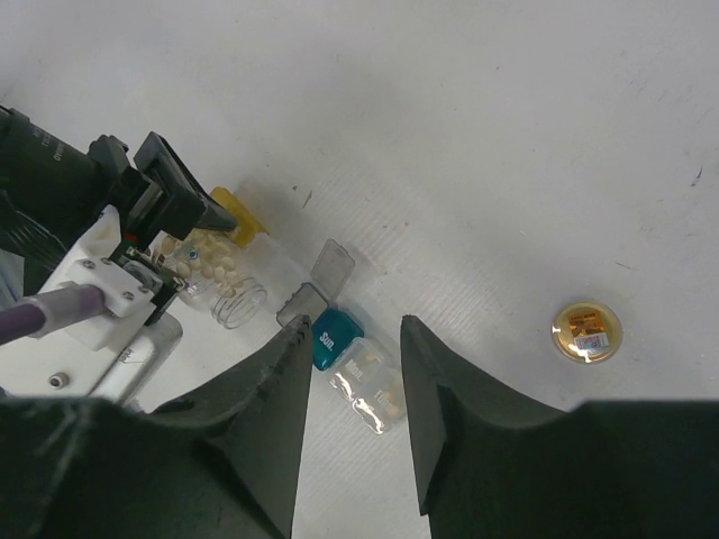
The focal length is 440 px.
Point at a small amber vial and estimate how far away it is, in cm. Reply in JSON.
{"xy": [588, 328], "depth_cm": 26.1}
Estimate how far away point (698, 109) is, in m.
0.27
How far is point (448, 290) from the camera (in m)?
0.31
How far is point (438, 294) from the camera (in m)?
0.31
